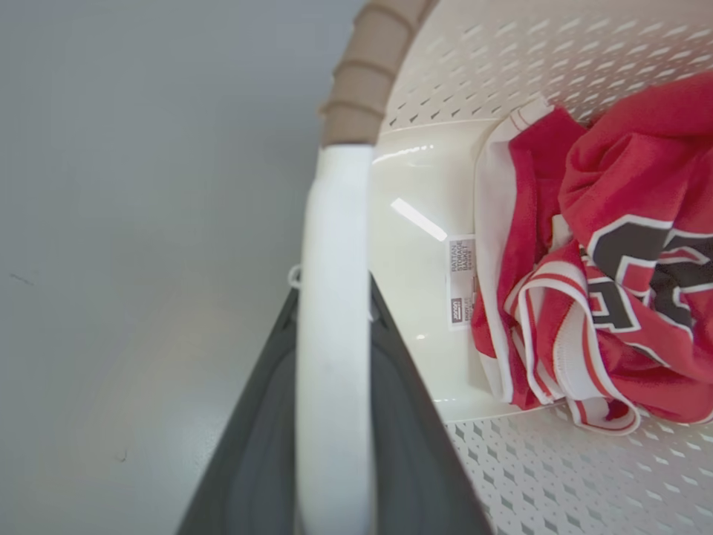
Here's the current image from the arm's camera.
Q1. Which is nearer in depth, pixel column 610, row 363 or the printed label @ column 462, row 282? Tell me briefly.
A1. Closer: pixel column 610, row 363

Q2. How far does the camera sit from pixel column 589, row 380? Tell me briefly.
A2. Maybe 17.1 cm.

Q3. How far into the scene is pixel column 381, row 218, counting from the camera? Tell me briefly.
A3. I'd estimate 19.4 cm.

Q4. Depth to pixel column 361, row 393, please. Tell me briefly.
A4. It's roughly 6.4 cm from the lens.

Q5. How far into the scene is pixel column 122, row 100, counting from the camera? Tell me briefly.
A5. Approximately 17.7 cm.

Q6. Distance from the printed label @ column 462, row 282 to pixel column 381, row 218? Tell me briefly.
A6. It's about 5.7 cm.

Q7. What's the distance to pixel column 264, row 26 from the camera position? Tell me briefly.
A7. Roughly 19.6 cm from the viewpoint.

